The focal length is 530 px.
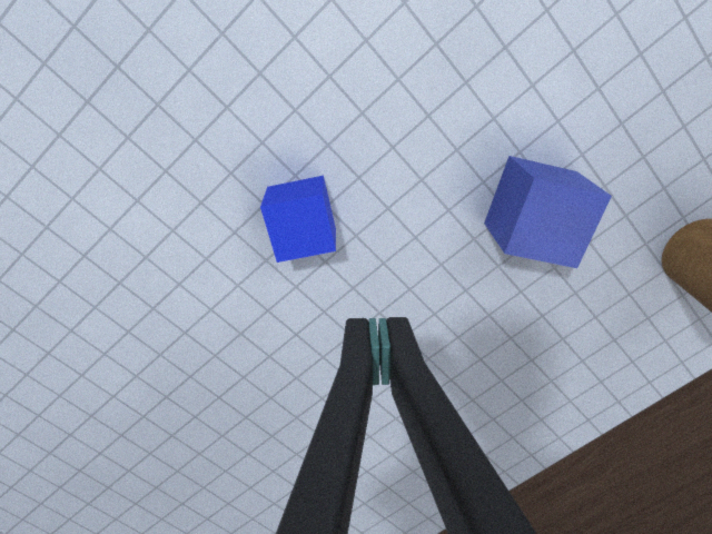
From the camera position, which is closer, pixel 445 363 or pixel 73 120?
pixel 73 120

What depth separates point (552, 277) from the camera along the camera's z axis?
32.6 cm

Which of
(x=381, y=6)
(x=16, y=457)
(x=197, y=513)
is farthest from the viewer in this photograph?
(x=197, y=513)

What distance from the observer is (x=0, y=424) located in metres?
0.362

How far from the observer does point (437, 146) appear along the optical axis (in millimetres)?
286

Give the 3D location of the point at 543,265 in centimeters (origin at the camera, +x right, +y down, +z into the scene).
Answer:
(11.5, -0.1, 32.2)

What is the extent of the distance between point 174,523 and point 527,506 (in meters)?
1.548

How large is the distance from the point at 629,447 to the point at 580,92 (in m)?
1.608

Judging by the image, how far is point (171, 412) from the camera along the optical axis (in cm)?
36.3

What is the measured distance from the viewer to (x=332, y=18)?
0.255 meters

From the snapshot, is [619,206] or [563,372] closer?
[619,206]

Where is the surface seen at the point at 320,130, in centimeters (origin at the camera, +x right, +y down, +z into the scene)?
(-1.9, -7.2, 27.9)

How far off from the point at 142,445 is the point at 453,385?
0.225 meters

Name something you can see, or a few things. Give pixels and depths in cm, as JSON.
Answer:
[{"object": "cube", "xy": [299, 219], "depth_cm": 26.8}]

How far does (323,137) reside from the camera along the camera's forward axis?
281mm

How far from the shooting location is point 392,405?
1.207 ft

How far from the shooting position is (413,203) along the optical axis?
0.300 metres

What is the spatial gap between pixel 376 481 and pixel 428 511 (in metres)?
0.056
